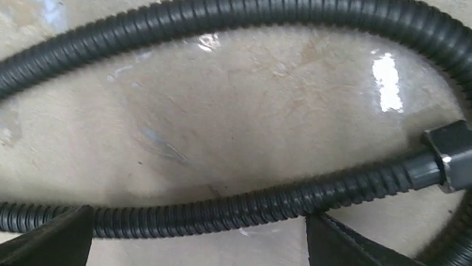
the hose at (394, 17) left-right offset - right 62 mm
